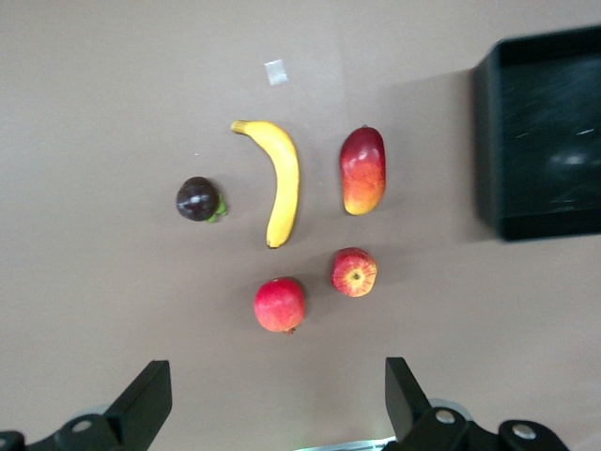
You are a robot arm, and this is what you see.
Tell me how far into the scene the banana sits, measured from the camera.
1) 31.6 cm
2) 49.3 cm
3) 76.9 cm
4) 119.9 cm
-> 2)
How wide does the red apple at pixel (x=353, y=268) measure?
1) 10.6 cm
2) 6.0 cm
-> 2)
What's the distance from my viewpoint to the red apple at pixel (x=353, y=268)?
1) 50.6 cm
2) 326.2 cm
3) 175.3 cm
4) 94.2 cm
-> 1)
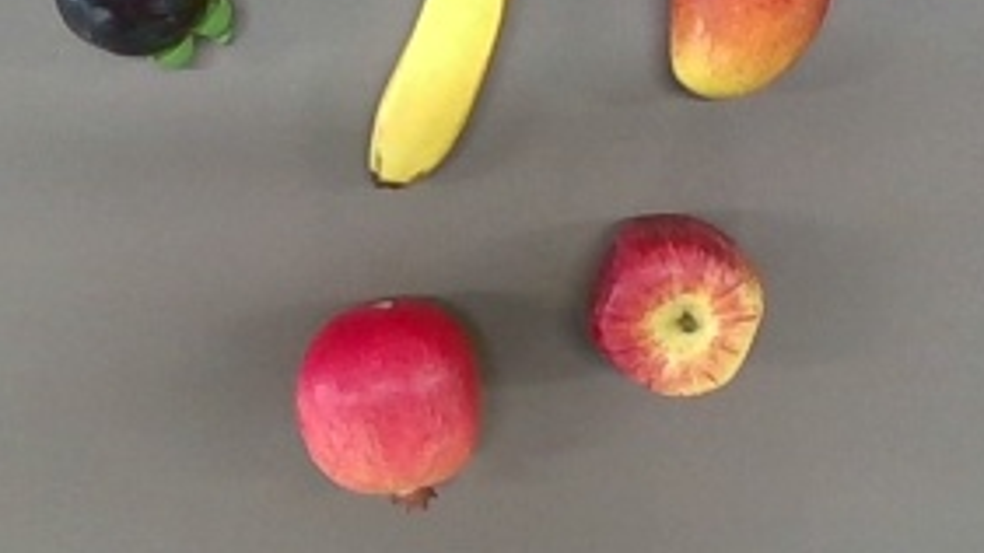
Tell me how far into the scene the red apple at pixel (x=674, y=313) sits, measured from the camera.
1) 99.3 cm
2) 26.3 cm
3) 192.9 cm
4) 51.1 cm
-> 4)
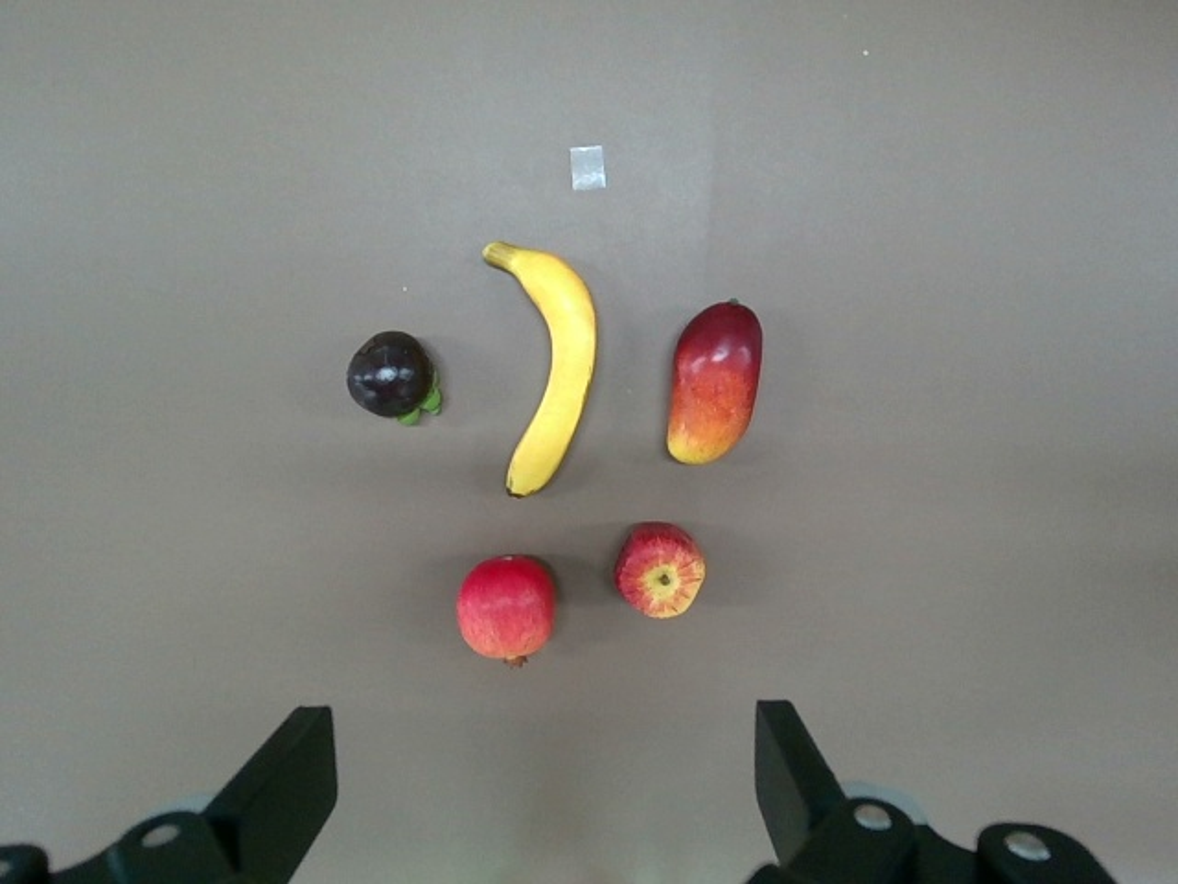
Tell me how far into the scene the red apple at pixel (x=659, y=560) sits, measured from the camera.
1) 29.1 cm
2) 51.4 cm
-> 2)
